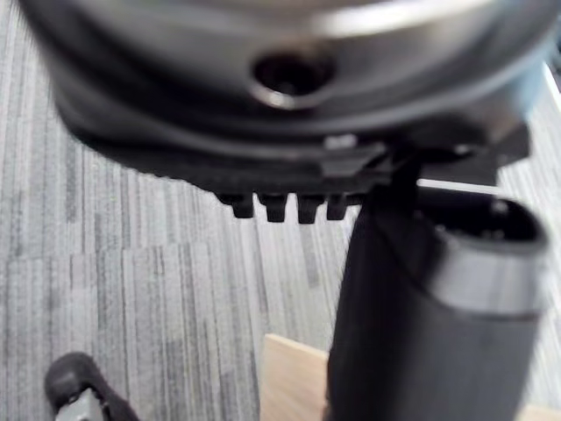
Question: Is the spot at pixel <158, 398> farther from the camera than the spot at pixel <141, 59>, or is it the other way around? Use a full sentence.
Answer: Seen from the camera, of the spot at pixel <158, 398> and the spot at pixel <141, 59> the further one is the spot at pixel <158, 398>.

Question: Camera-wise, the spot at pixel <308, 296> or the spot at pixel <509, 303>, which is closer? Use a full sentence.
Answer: Weighing the spot at pixel <308, 296> against the spot at pixel <509, 303> for camera distance, the nearer is the spot at pixel <509, 303>.

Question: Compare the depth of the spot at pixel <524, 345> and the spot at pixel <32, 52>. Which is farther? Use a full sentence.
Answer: Of the pair the spot at pixel <524, 345> and the spot at pixel <32, 52>, the one farther out is the spot at pixel <32, 52>.

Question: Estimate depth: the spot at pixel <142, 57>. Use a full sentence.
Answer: The spot at pixel <142, 57> is at a depth of 4.0 centimetres.

